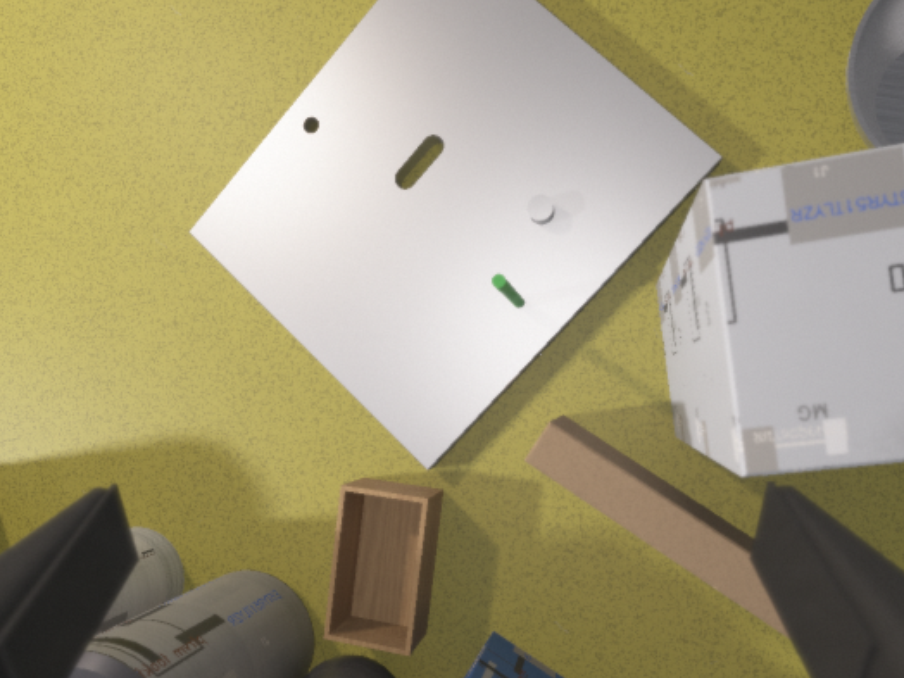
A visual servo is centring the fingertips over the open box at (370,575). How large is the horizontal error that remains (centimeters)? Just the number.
9.0
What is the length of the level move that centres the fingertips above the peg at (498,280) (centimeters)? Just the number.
6.2
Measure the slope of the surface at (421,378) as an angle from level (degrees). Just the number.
0
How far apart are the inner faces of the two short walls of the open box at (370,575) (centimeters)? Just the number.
6.4
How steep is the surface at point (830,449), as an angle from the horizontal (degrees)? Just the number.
0
